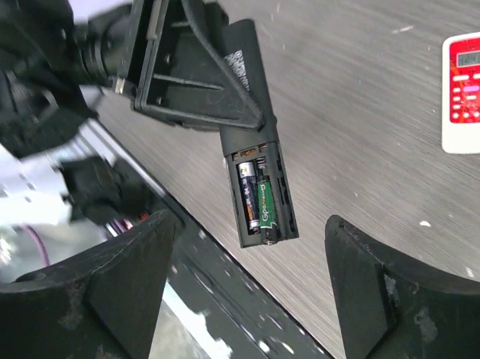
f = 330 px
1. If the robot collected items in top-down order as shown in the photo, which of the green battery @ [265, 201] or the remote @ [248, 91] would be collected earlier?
The remote
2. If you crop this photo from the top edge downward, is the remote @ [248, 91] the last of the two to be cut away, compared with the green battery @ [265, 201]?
No
